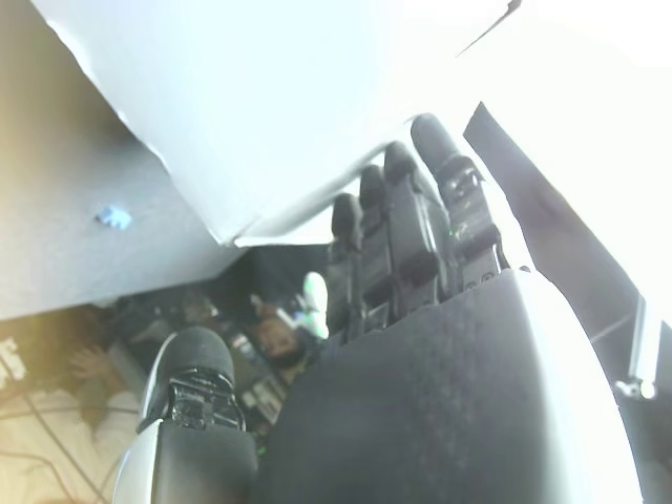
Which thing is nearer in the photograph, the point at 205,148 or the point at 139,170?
the point at 205,148

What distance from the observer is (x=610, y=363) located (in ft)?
1.545

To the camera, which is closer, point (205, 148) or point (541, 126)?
point (205, 148)

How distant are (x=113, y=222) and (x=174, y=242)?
0.514 feet

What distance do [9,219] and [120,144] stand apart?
0.103 meters

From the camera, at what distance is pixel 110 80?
0.128 m

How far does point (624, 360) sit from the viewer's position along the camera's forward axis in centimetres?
45.4

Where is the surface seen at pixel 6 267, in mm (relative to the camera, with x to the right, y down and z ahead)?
(-322, -1, 307)

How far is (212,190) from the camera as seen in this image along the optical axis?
0.122 metres

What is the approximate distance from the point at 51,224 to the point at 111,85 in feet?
0.826

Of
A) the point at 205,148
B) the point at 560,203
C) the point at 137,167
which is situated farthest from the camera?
the point at 560,203

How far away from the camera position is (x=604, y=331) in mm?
471

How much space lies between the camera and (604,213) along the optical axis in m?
0.419

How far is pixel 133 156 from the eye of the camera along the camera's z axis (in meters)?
0.302

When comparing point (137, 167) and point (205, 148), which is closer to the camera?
point (205, 148)

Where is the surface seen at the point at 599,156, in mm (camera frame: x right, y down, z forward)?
(260, -121, 373)

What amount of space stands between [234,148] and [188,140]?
0.062 ft

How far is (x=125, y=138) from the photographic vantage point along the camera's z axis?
0.909ft

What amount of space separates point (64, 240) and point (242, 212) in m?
0.327

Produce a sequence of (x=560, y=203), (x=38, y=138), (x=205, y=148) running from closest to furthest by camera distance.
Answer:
(x=205, y=148)
(x=38, y=138)
(x=560, y=203)

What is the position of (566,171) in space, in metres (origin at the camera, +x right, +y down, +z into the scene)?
(0.251, -0.117, 0.418)

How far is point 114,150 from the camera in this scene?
280 millimetres
